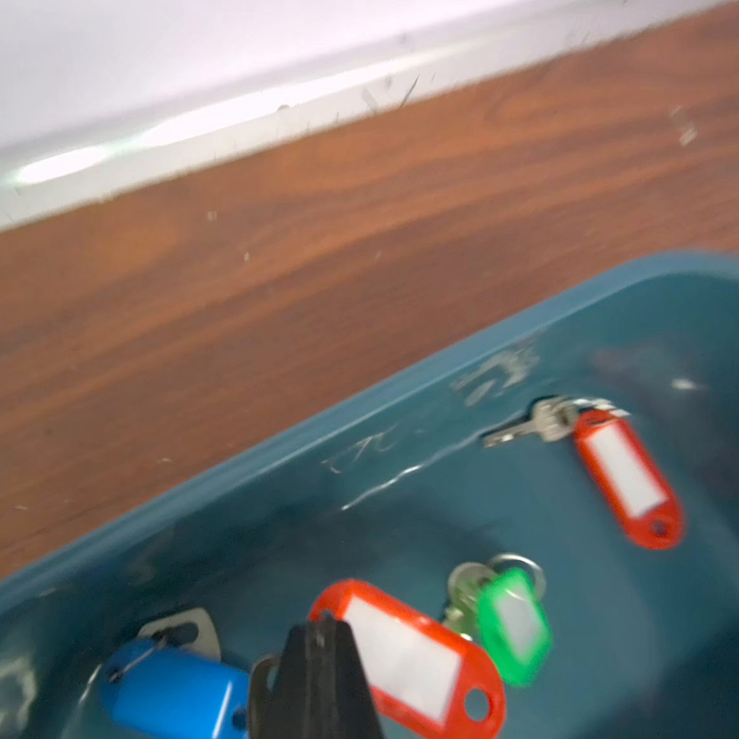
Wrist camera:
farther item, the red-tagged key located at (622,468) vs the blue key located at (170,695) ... red-tagged key
